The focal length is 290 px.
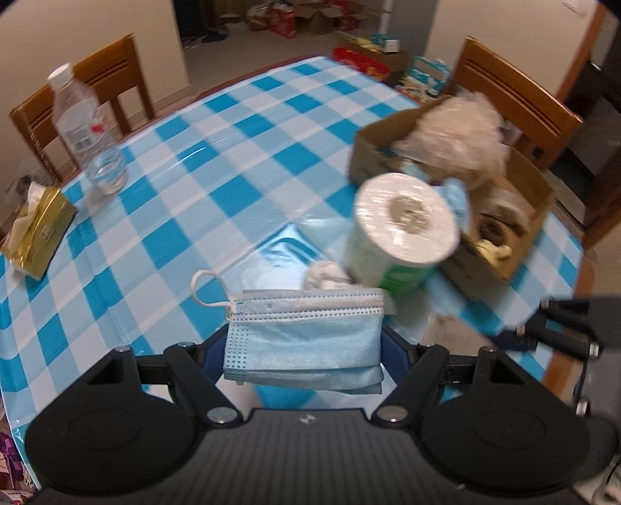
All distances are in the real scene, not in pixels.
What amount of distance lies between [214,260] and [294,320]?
0.739ft

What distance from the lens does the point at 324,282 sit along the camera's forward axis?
0.289 m

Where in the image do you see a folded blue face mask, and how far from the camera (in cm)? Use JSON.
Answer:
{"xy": [303, 338], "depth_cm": 12.3}

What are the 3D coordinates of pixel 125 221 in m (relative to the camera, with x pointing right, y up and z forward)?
(-0.254, 0.055, 0.345)

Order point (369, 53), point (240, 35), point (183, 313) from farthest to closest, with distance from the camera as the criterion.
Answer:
point (240, 35) > point (369, 53) > point (183, 313)

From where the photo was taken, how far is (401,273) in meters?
0.242

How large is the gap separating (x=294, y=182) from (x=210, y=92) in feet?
1.040

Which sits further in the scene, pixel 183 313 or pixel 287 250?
pixel 287 250

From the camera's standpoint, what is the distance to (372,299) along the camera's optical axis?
0.134 metres

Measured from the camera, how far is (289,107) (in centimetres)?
46.6

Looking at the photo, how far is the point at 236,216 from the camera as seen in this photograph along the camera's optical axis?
0.354 m

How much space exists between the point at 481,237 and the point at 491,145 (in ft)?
0.407

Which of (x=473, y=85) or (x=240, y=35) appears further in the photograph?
(x=240, y=35)

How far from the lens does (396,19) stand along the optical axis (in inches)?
58.64

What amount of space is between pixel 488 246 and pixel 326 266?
0.206 metres

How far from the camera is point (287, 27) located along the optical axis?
86.63 inches

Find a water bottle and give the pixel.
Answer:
[87,128]

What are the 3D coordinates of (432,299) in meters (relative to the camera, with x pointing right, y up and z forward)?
(0.144, -0.045, 0.312)

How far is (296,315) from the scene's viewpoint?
0.412ft

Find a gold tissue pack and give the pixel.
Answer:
[37,229]

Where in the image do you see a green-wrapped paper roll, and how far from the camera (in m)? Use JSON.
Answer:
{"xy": [404, 233], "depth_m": 0.235}
